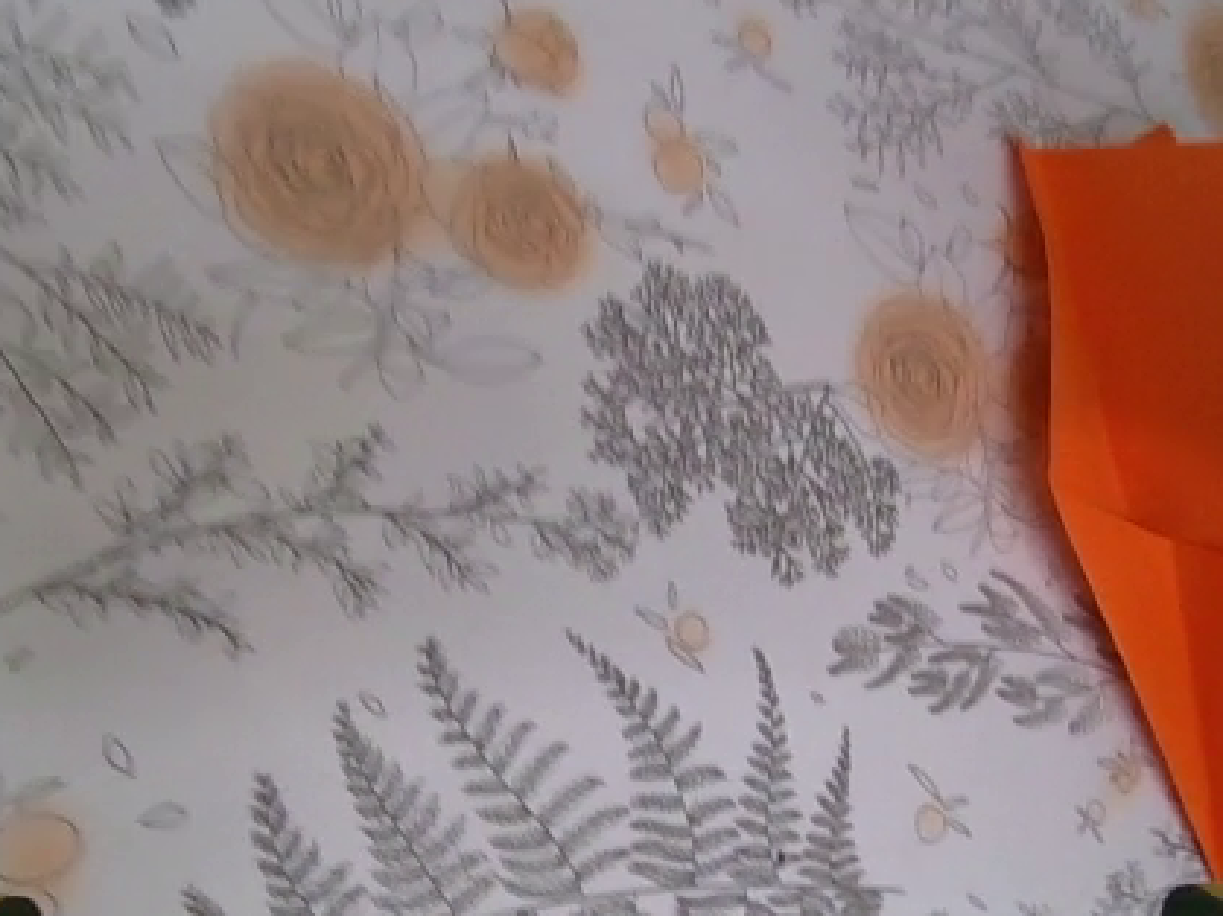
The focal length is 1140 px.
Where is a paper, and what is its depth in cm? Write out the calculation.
Position in the image: (1198, 436)
Opposite edges: (1197, 847), (1207, 141)
Apparent span = √((1207 - 1197)² + (847 - 141)²) = 706 px
Actual span ≈ 17.4 cm
Distance = focal length × actual span / apparent span = 1140 × 17.4 / 706 = 28.1 cm
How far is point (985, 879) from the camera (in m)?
0.257
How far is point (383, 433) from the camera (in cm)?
21.2
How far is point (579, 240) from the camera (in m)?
0.237
